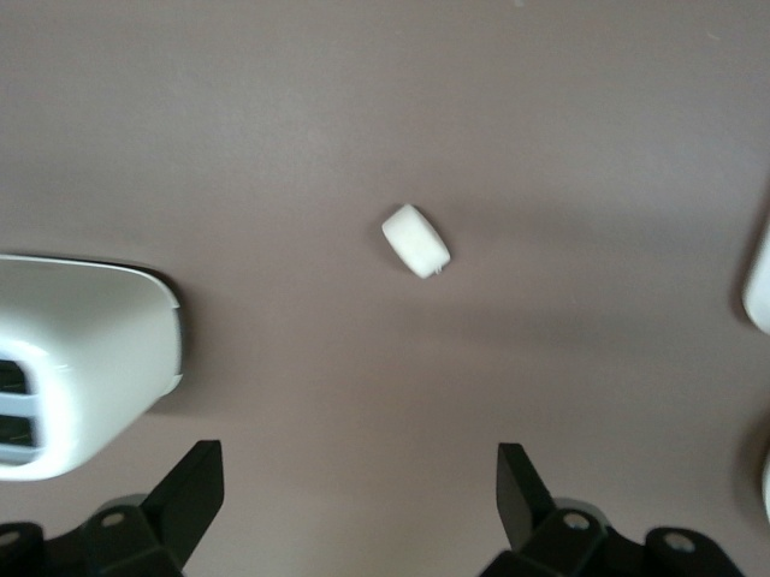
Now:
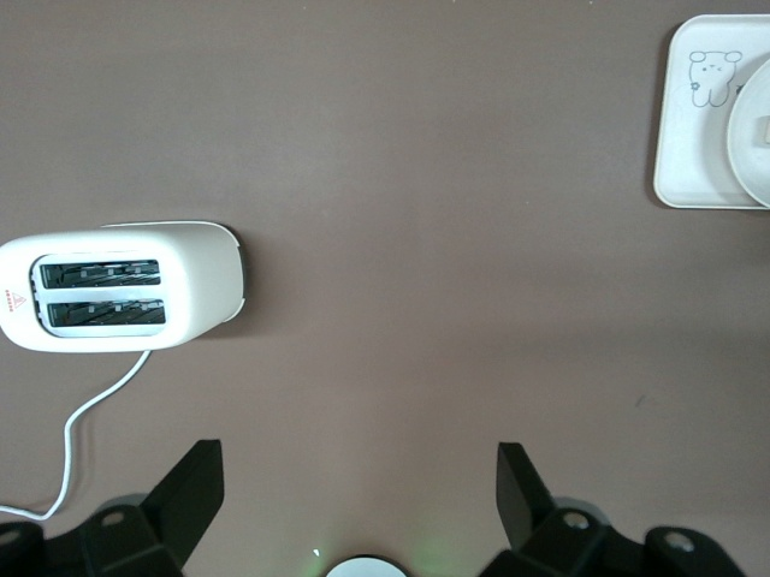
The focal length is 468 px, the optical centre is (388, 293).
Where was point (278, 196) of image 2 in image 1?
[238, 243]
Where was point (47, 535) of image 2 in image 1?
on the gripper
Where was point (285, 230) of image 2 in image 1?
[243, 289]
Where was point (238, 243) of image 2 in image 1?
[175, 301]
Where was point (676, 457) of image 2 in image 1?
out of view
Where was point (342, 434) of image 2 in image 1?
[292, 544]
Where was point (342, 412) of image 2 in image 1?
[295, 520]
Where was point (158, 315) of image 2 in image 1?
[30, 429]
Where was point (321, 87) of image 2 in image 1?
[314, 100]
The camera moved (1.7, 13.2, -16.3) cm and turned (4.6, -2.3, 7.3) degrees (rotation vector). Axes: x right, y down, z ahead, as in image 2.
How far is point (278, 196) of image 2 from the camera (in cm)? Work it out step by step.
Same point in image 1: (238, 243)
Lens distortion: small
Corrected for the turn = (238, 243) rotated by (-4.6, 2.3, -7.3) degrees = (256, 299)
Disparity in y = 299 - 196 = 103 px
Pixels from centre = 299 - 293 = 6 px
Depth = (focal length × move down - pixels from centre × move ahead) / disparity = (468 × 13.2 - 6 × (-16.3)) / 103 = (6177.6 - (-97.8)) / 103 = 6275.4 / 103 = 60.9 cm
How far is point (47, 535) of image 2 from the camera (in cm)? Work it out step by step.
Same point in image 1: it moves with the camera, so can't triangulate
Depth by eye ≈ 70.8 cm
